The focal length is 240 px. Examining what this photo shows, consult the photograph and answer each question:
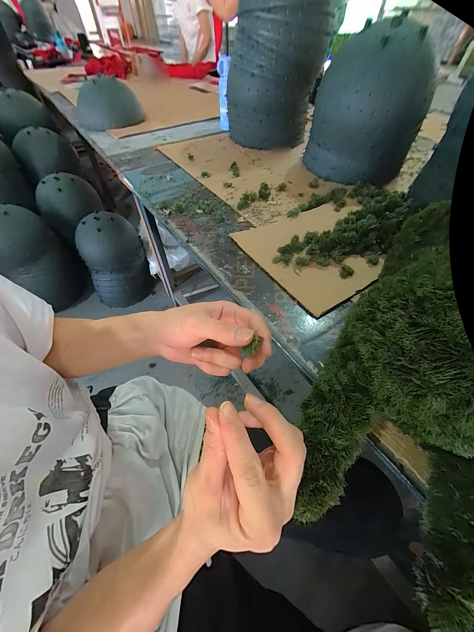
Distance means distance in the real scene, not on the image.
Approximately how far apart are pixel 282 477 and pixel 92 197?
1682 mm

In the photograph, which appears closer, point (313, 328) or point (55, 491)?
point (55, 491)

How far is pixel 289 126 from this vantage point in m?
0.902

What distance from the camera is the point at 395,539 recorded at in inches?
13.01

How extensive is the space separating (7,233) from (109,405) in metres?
1.299

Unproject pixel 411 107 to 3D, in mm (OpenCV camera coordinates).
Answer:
(437, -524, 601)

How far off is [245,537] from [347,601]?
0.935 m

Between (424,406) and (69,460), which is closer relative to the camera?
(424,406)

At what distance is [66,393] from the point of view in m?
0.320

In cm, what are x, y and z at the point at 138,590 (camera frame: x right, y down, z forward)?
(-8.5, 23.8, 20.7)

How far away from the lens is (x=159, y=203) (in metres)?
0.716

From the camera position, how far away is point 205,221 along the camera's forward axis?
2.159 feet

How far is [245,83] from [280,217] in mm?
533

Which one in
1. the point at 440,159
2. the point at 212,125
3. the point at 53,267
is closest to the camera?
the point at 440,159

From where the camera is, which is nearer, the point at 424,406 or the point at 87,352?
the point at 424,406

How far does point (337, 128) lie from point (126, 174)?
69.3 centimetres

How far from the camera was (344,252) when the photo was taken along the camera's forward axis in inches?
21.01

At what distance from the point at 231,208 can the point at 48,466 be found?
0.675m

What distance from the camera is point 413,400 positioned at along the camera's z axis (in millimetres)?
245

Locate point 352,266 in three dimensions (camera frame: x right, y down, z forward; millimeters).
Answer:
(247, -106, 513)

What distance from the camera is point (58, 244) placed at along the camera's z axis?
4.234 ft

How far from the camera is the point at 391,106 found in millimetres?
595

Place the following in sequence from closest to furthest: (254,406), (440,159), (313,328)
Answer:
1. (254,406)
2. (313,328)
3. (440,159)
